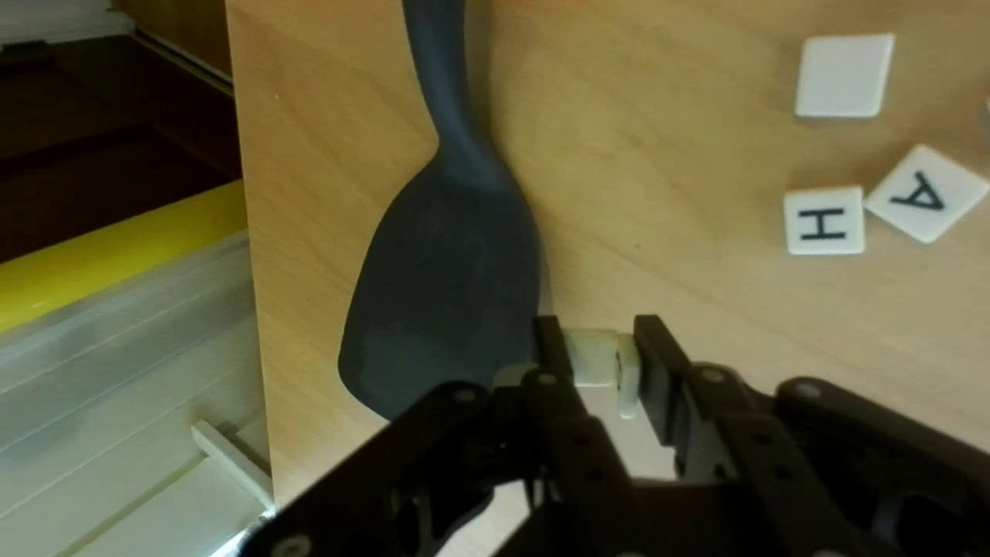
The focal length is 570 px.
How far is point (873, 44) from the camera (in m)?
0.14
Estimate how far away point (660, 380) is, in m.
0.14
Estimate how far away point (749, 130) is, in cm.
16.0
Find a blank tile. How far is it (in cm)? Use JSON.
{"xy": [845, 76], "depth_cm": 14.1}
